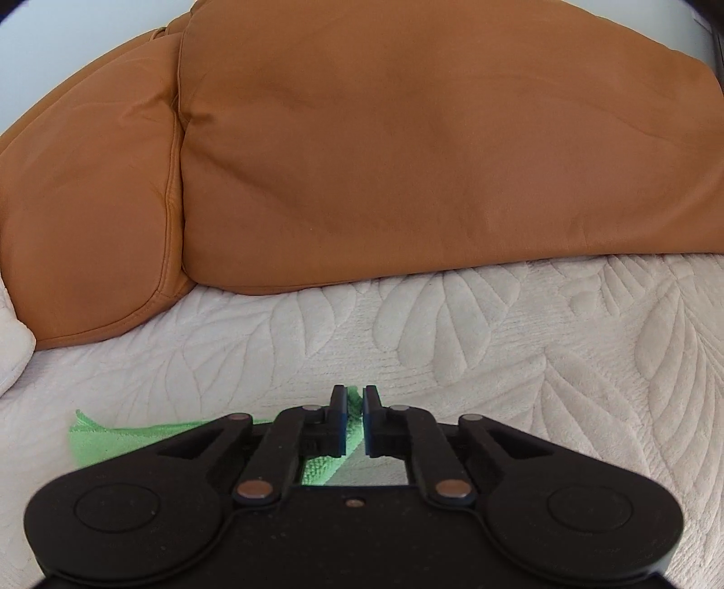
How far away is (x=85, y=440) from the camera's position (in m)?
0.16

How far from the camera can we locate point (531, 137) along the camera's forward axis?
25.0 centimetres

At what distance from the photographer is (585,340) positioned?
0.671ft

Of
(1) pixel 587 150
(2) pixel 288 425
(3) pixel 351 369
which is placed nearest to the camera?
(2) pixel 288 425

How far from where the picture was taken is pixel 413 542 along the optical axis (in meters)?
0.04

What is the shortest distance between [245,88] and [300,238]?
172mm

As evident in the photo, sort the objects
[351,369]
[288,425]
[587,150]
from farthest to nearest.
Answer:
1. [587,150]
2. [351,369]
3. [288,425]

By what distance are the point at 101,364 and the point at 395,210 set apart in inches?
11.85

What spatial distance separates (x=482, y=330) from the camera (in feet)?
0.73

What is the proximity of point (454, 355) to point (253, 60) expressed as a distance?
333mm

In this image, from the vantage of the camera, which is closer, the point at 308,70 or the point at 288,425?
the point at 288,425

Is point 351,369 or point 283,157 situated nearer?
point 351,369

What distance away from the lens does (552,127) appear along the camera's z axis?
0.25 m

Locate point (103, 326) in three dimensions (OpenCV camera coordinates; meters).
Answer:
(-0.252, 0.014, 0.270)

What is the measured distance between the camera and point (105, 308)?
268 millimetres

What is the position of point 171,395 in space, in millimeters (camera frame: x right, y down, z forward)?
(-134, 60, 214)

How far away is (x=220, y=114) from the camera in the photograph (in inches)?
10.97

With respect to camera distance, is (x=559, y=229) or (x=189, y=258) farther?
(x=189, y=258)

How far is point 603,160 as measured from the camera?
9.82 inches

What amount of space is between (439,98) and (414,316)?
7.68 inches

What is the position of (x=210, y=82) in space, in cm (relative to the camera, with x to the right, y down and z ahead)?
(-15.4, -24.5, 27.3)

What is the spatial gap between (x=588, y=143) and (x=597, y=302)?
166 millimetres

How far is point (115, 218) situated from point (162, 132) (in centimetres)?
11.8
